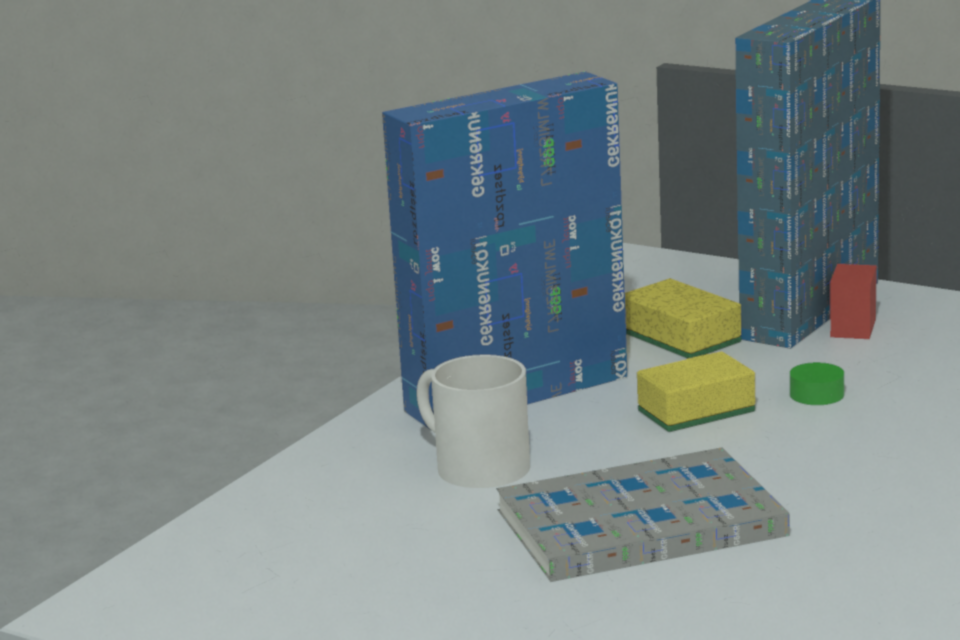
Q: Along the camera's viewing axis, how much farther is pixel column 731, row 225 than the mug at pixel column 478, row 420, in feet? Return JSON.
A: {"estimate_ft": 2.2}
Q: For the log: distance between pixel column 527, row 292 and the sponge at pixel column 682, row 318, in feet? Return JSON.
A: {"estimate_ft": 0.6}
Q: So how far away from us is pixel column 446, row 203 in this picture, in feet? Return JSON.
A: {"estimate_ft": 6.3}
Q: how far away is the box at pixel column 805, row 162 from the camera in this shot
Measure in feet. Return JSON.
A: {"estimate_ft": 6.9}
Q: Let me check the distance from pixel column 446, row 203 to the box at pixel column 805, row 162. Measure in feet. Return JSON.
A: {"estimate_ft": 1.2}
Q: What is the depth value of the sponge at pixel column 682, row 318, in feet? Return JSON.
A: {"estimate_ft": 6.9}
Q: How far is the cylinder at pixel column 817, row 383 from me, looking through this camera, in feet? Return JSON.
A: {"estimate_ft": 6.5}
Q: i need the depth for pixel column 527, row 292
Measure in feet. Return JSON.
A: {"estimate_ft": 6.6}
